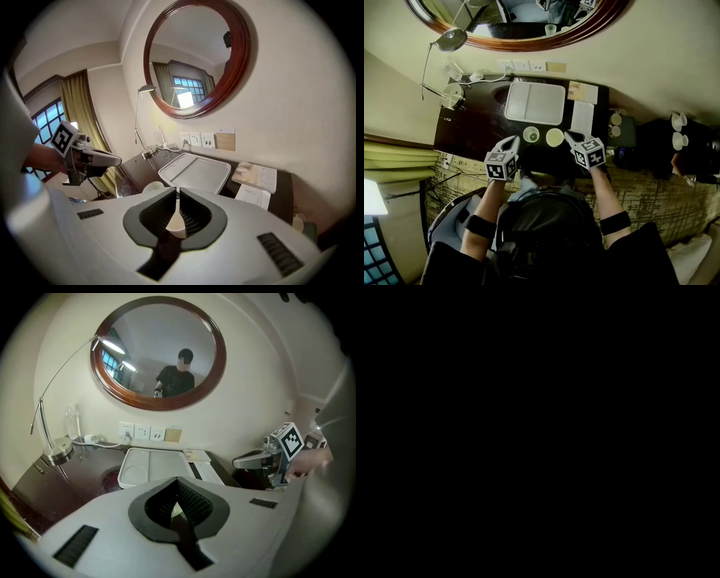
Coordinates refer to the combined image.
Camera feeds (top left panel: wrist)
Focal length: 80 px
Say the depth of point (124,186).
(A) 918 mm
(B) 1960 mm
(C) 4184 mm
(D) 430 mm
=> (D)
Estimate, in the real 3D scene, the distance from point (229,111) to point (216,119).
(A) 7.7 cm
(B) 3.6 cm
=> (A)
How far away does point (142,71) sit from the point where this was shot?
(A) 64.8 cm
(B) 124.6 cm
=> (A)
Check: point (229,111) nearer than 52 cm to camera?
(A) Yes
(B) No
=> (A)
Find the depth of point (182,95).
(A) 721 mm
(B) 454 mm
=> (B)
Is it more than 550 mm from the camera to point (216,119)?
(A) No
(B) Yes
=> (A)
